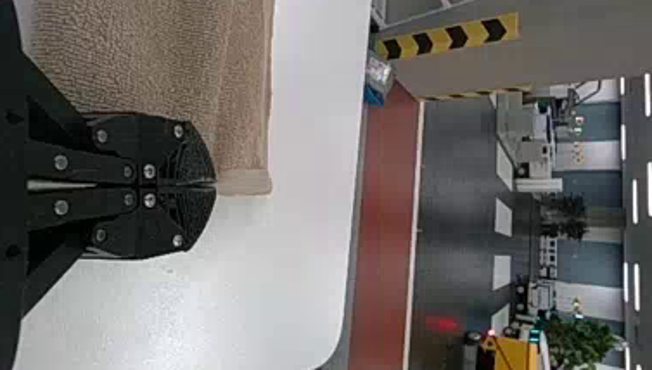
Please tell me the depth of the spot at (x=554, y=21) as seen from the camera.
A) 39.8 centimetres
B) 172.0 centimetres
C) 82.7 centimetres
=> B) 172.0 centimetres
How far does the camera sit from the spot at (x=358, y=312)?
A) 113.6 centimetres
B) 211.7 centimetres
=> B) 211.7 centimetres
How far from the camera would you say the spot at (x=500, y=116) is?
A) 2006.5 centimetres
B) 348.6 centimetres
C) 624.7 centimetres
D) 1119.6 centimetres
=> C) 624.7 centimetres
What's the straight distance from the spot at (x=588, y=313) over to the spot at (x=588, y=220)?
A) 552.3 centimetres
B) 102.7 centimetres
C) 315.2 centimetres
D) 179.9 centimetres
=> C) 315.2 centimetres
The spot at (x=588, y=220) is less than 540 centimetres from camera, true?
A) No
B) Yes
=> A) No
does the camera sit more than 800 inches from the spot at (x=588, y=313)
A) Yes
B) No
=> B) No
